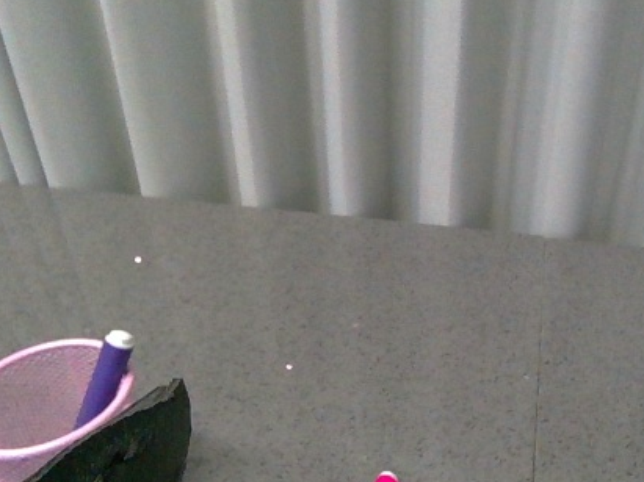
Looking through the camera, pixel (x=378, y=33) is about 0.647 metres away.
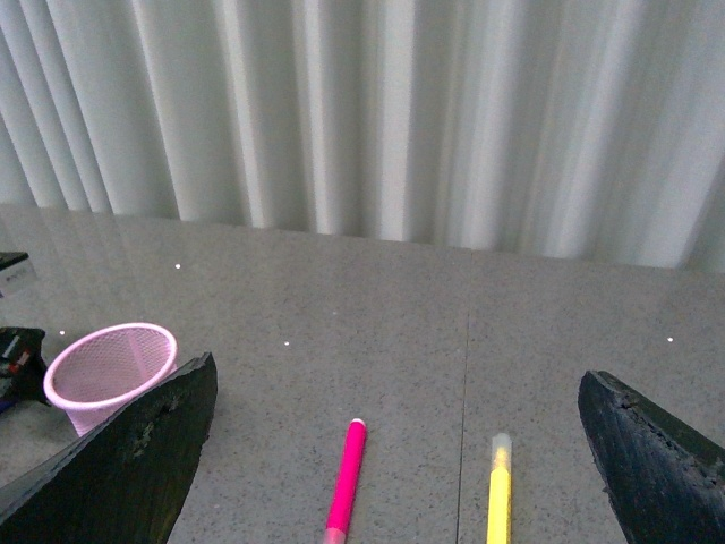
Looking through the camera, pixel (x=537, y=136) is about 0.612 metres away.
